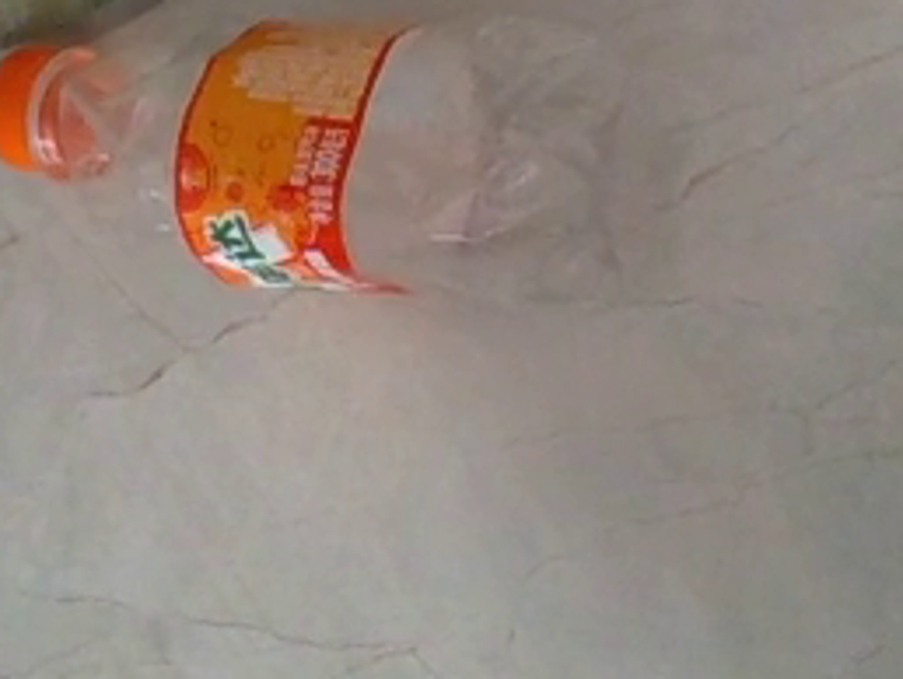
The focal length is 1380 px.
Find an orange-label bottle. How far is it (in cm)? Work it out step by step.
Location: (278, 113)
Endpoints: (284, 284), (287, 25)
Size in the image = √((287 − 284)² + (284 − 25)²) = 259 px
Actual size ≈ 5.4 cm
Depth = focal length × actual size / size in the image = 1380 × 5.4 / 259 = 28.8 cm
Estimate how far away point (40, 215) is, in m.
0.353
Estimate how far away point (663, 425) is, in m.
0.293
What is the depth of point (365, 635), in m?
0.314
